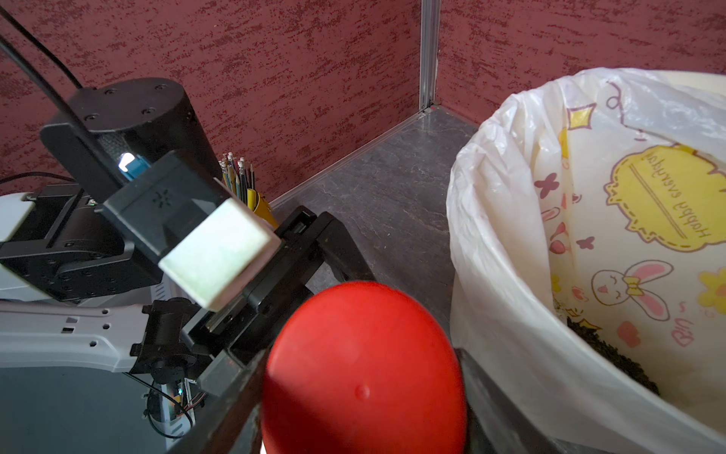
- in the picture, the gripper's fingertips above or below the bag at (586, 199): below
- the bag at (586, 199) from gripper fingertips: 28 cm
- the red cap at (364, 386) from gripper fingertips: 2 cm
